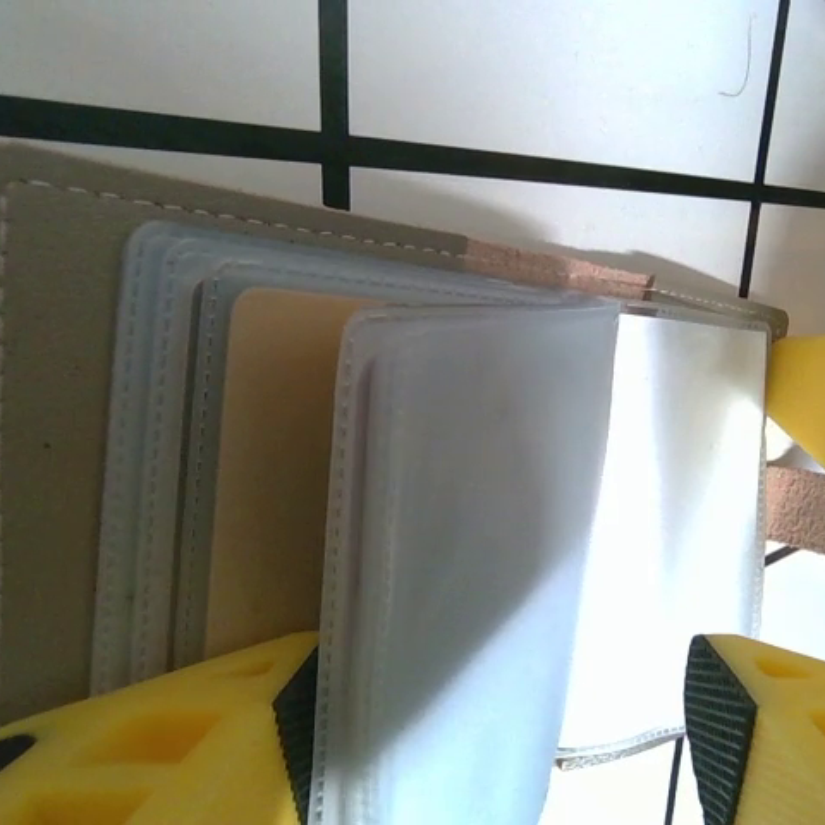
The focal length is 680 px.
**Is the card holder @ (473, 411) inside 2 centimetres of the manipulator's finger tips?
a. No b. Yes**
a. No

